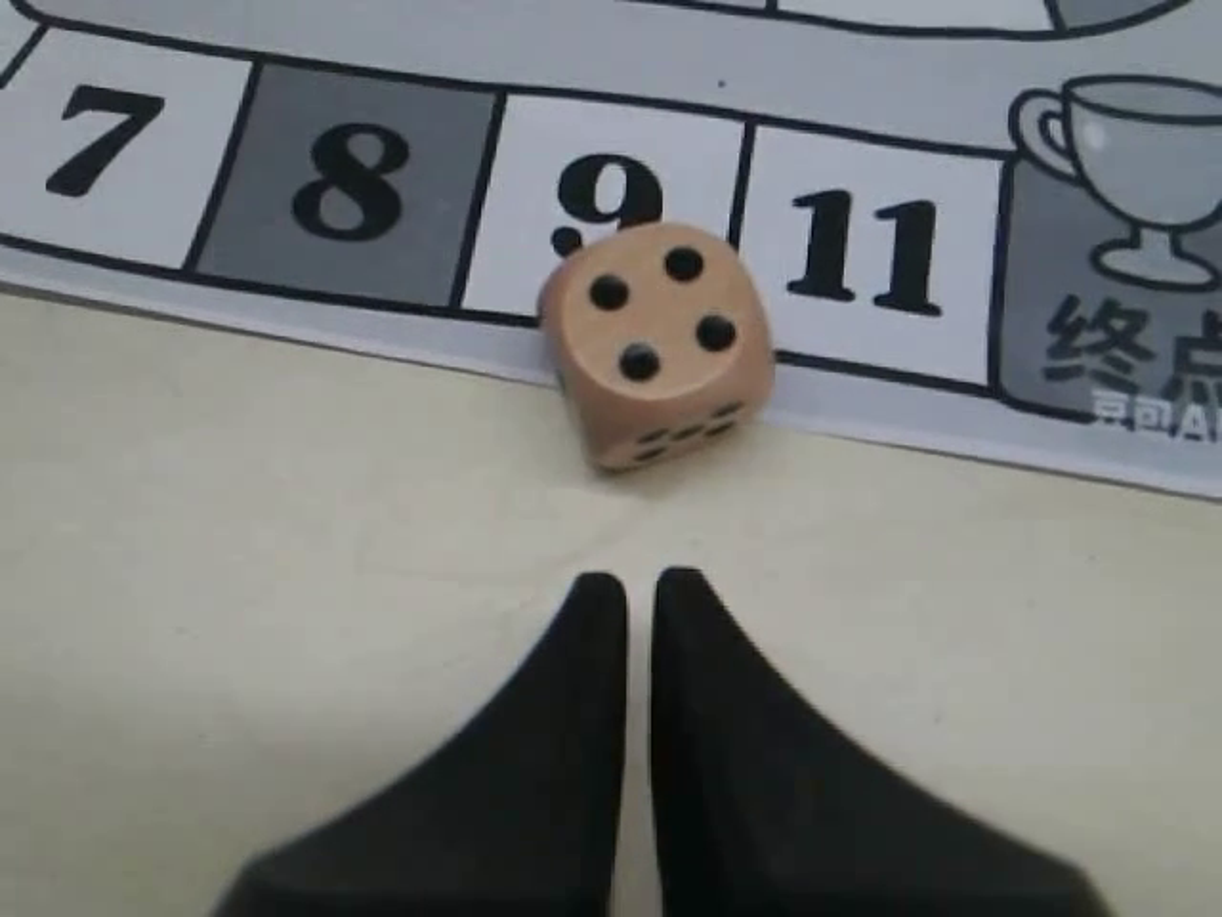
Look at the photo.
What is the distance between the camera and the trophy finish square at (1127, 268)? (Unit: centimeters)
16.4 centimeters
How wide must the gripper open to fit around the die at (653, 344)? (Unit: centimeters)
3.0 centimeters
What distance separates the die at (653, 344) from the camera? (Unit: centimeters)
13.0 centimeters
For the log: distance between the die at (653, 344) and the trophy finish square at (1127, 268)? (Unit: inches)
3.6 inches
